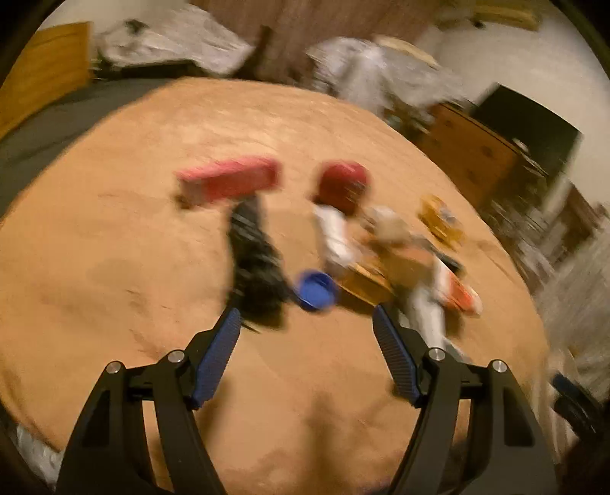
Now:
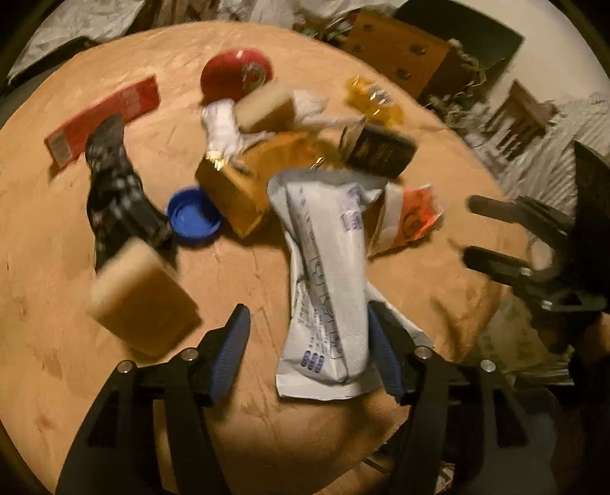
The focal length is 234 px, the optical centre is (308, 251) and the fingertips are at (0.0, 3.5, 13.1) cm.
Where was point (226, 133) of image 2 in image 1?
[345, 242]
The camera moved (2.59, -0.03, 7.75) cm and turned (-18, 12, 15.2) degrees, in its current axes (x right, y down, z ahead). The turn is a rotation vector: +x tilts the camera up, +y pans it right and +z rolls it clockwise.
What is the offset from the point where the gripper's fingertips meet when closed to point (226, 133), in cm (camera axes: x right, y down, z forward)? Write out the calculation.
Match in image 1: (345, 242)
Lens distortion: too large to triangulate
Estimated depth ~ 14.7 cm
Right of the camera ~ -6.0 cm
Down from the camera ~ -8.6 cm
From the fingertips = (right, down, depth) - fingertips = (-6.0, -8.6, 14.7) - (0.0, 3.5, 13.1) = (-6.0, -12.1, 1.6) cm
If I closed now, would that point be between the fingertips? no
